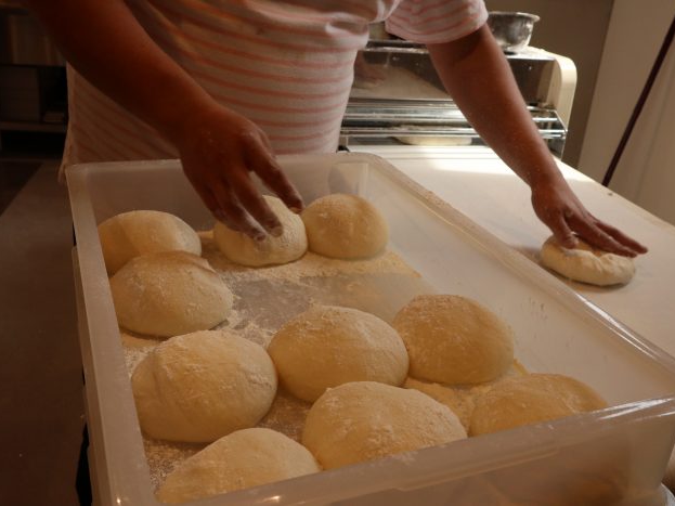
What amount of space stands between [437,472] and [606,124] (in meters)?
3.05

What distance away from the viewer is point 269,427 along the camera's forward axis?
0.73 m

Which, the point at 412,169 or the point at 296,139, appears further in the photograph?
the point at 412,169

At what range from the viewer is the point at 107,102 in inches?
44.8

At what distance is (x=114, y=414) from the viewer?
1.69 feet

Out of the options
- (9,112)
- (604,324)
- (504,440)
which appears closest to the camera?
(504,440)

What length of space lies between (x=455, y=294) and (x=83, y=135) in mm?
757

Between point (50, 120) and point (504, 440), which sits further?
point (50, 120)

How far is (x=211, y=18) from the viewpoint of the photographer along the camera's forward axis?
104 centimetres

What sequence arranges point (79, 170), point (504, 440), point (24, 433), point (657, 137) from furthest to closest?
point (657, 137) → point (24, 433) → point (79, 170) → point (504, 440)

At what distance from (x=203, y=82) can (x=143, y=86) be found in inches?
12.7

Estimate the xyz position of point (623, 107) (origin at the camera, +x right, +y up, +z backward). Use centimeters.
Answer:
(135, 68, -303)

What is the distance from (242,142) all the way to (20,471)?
4.45ft

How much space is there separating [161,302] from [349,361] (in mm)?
259

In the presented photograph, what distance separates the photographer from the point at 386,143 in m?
2.05

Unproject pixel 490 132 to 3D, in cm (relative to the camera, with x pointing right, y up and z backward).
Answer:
(30, 24, -128)

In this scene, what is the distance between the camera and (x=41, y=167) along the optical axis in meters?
3.64

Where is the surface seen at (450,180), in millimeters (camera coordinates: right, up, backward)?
(306, 197, -1747)

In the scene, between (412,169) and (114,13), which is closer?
(114,13)

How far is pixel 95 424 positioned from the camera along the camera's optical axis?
546mm

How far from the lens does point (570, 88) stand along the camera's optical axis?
2040mm

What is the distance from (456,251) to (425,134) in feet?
3.36

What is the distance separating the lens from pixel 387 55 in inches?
75.6
